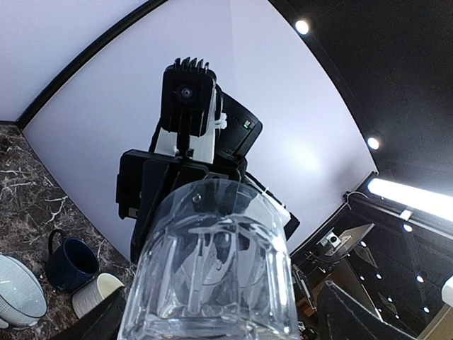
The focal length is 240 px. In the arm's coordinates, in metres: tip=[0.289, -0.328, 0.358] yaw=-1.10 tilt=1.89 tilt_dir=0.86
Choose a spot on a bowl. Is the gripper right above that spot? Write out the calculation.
Bowl: pixel (27, 293)
Where the gripper would land: (226, 299)
Gap right in the image ≈ -0.109 m
Gap up in the image ≈ 0.165 m
Image right, in the arm's axes = (cos(yaw), sin(yaw)) = (cos(-1.10), sin(-1.10)) = (0.454, -0.891)
Image up, in the arm's axes = (-sin(yaw), cos(yaw)) = (0.891, 0.454)
Move = gap right × image right + gap up × image up = -0.109 × (0.454, -0.891) + 0.165 × (0.891, 0.454) = (0.098, 0.172) m
New position = tip + move = (0.289, -0.328) + (0.098, 0.172) = (0.387, -0.156) m
Distance to move = √(0.098² + 0.172²) = 0.198 m
Lined up (within 0.02 m)? 0.198 ≥ 0.02, so no
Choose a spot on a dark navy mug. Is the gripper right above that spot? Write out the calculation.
Dark navy mug: pixel (69, 265)
Where the gripper would land: (226, 299)
Gap right in the image ≈ -0.113 m
Gap up in the image ≈ 0.264 m
Image right, in the arm's axes = (cos(yaw), sin(yaw)) = (cos(-1.10), sin(-1.10)) = (0.454, -0.891)
Image up, in the arm's axes = (-sin(yaw), cos(yaw)) = (0.891, 0.454)
Move = gap right × image right + gap up × image up = -0.113 × (0.454, -0.891) + 0.264 × (0.891, 0.454) = (0.184, 0.221) m
New position = tip + move = (0.289, -0.328) + (0.184, 0.221) = (0.473, -0.107) m
Distance to move = √(0.184² + 0.221²) = 0.288 m
Lined up (within 0.02 m)? 0.288 ≥ 0.02, so no
